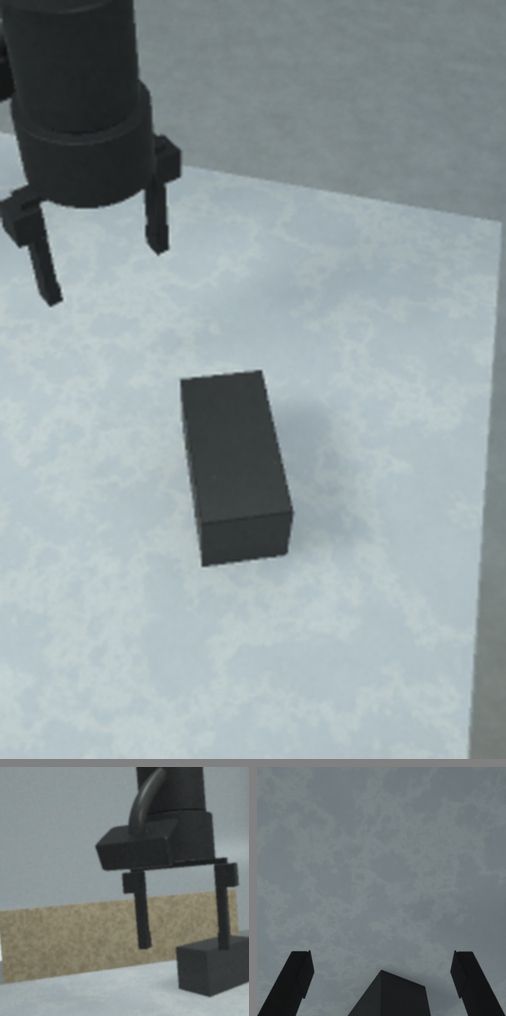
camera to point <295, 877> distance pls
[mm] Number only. 191
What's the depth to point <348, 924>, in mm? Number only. 212
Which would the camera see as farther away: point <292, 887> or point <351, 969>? point <351, 969>
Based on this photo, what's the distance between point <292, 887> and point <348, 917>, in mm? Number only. 56
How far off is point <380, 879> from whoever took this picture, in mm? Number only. 191
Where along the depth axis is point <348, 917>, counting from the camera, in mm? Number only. 209
